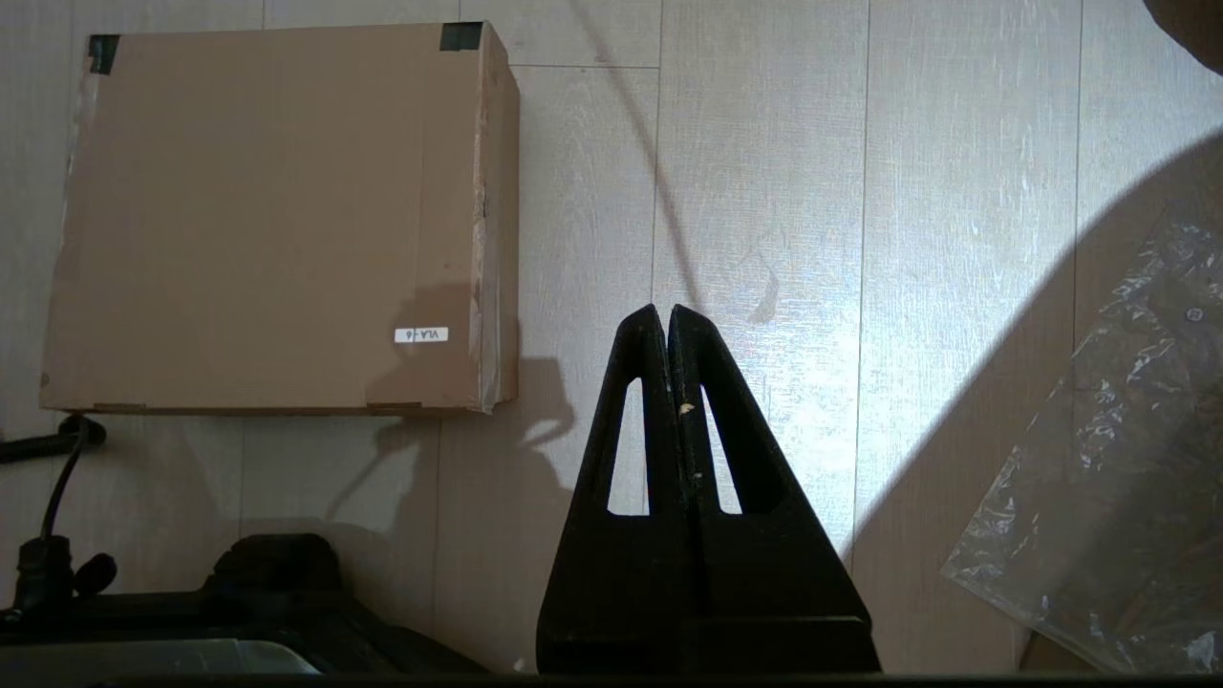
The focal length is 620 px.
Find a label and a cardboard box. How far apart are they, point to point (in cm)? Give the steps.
Label: pixel (409, 335), depth ≈ 46.1 cm
Cardboard box: pixel (287, 268), depth ≈ 47.4 cm
Offset in the image plane ≈ 11.2 cm
Depth offset = 47.4 - 46.1 = 1.3 cm
Total distance = √(offset in the image plane² + depth offset²) = √(11.2² + 1.3²) = 11.3 cm
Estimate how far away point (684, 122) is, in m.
0.62
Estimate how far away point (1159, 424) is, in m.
0.61
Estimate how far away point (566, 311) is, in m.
0.62
